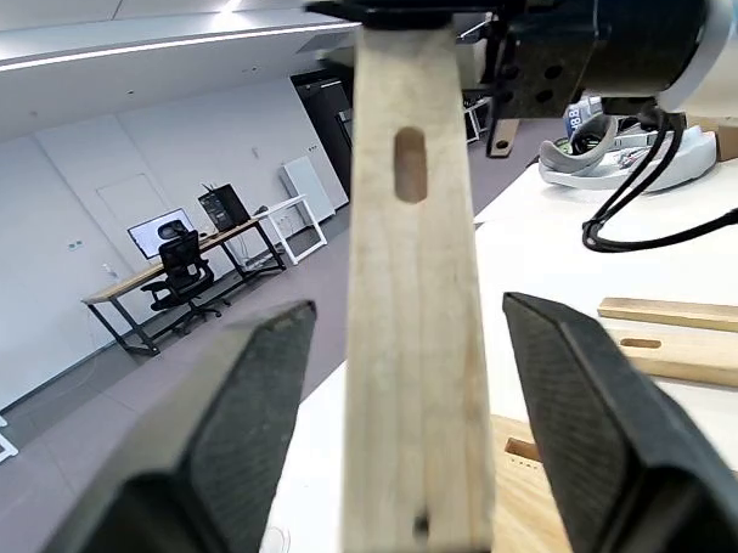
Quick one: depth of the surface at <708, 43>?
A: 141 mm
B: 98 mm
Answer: A
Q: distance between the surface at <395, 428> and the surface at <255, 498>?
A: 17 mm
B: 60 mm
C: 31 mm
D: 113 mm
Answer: C
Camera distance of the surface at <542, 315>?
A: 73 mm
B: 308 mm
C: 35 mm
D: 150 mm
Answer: A
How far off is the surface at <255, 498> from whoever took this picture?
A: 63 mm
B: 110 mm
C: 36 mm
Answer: A
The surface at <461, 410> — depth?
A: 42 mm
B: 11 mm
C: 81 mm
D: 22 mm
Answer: C
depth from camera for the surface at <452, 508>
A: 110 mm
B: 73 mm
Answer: B
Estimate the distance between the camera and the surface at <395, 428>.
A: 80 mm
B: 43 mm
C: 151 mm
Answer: A
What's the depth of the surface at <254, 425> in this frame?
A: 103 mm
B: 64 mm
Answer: B
